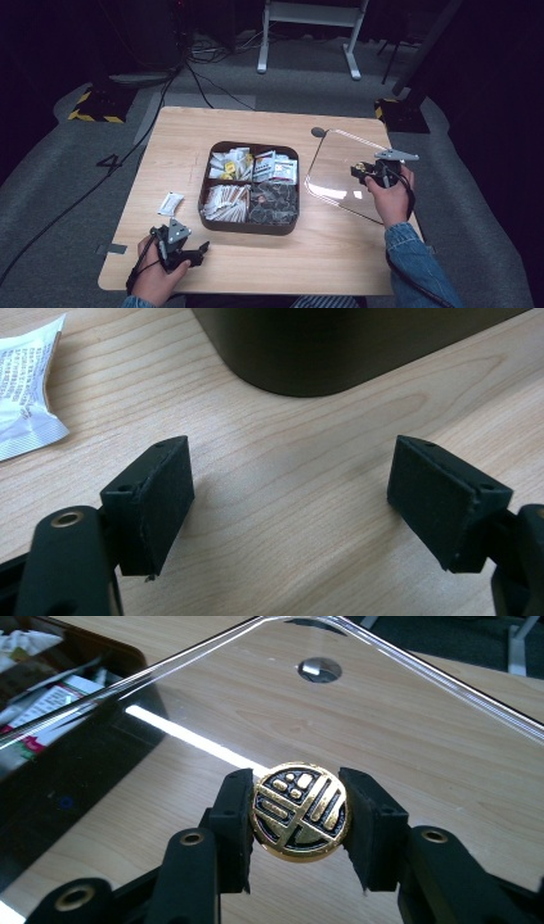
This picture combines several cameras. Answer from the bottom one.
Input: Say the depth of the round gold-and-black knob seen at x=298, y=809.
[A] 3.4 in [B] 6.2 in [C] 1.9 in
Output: A
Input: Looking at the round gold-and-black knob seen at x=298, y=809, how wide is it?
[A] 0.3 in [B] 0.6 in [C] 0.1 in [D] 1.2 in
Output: D
